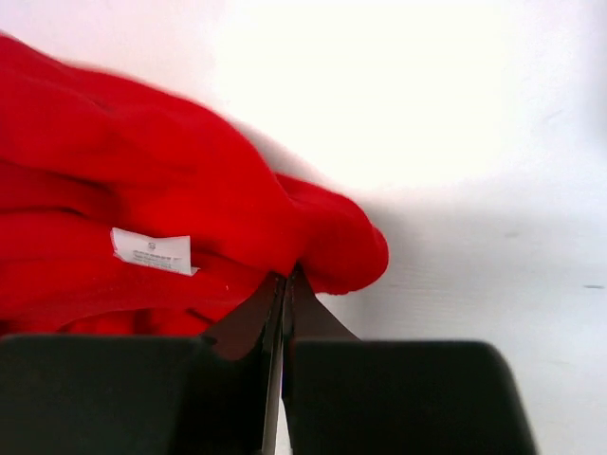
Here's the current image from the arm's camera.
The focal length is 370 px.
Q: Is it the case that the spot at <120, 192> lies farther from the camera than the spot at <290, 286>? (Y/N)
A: Y
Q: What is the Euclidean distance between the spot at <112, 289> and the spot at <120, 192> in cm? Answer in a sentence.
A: Measured point to point, the spot at <112, 289> and the spot at <120, 192> are 4.8 centimetres apart.
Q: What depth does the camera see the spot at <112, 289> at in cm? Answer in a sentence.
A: Looking through the camera, the spot at <112, 289> is about 18.0 centimetres away.
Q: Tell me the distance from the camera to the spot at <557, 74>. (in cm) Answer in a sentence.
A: From the lens, the spot at <557, 74> is about 19.4 centimetres away.
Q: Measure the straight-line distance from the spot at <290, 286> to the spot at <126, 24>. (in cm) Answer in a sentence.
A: The spot at <290, 286> and the spot at <126, 24> are 22.0 centimetres apart.
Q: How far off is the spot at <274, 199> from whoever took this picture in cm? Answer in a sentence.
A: The depth of the spot at <274, 199> is 15.8 centimetres.
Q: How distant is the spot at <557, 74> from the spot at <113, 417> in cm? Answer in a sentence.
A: The real-world distance between the spot at <113, 417> and the spot at <557, 74> is approximately 24.4 centimetres.
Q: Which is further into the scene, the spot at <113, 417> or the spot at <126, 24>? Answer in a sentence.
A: Between the spot at <113, 417> and the spot at <126, 24>, the greater distance from the camera belongs to the spot at <126, 24>.
